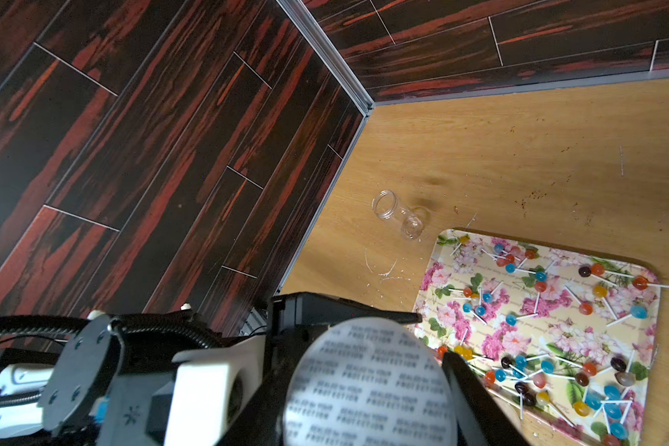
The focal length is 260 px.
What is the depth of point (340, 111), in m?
0.86
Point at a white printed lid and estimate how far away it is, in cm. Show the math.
Location: (371, 389)
Edges: (288, 386), (449, 386)
Span in pixels = 449 - 288 = 161 px
Actual span ≈ 4.6 cm
Depth = focal length · actual span / span in pixels = 260 · 4.6 / 161 = 7.4 cm
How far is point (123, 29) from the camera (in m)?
0.49
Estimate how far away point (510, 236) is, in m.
0.45
